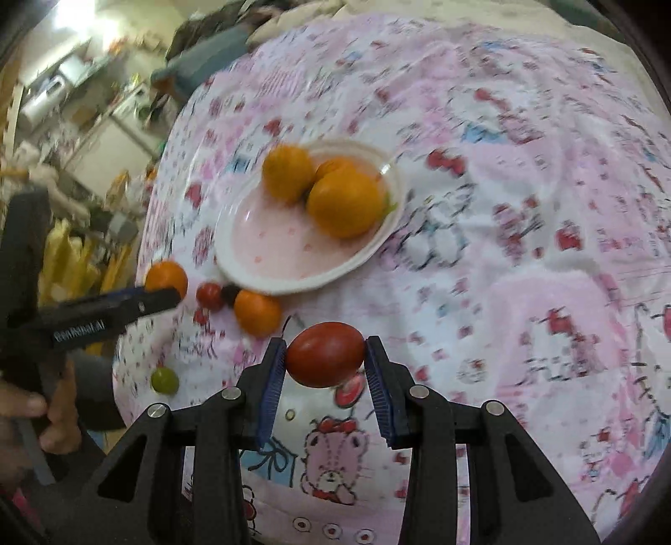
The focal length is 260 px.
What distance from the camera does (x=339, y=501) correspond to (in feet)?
0.394

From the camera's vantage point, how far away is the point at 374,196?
19.8 cm

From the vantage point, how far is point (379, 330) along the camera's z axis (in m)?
0.179

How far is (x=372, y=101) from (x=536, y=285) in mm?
295

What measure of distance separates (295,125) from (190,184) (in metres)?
0.177

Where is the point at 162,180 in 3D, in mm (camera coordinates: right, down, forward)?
(-317, -193, 405)

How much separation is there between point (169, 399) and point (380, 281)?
0.778 feet

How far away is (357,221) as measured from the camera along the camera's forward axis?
0.198 m

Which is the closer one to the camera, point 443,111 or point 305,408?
point 305,408

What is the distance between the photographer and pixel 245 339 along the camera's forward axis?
222 millimetres

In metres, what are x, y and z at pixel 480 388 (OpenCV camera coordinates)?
(0.097, 0.068, 0.131)

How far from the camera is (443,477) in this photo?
4.1cm

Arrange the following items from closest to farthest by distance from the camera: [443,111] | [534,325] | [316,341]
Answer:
[316,341], [534,325], [443,111]

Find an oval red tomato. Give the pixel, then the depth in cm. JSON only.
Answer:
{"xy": [326, 354], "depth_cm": 10.7}

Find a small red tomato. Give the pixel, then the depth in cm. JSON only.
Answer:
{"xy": [210, 296], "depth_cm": 23.3}

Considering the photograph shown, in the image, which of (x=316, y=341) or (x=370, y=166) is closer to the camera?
(x=316, y=341)

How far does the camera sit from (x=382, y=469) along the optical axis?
0.123 metres

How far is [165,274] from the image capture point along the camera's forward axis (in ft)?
0.598

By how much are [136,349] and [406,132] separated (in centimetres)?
41.0
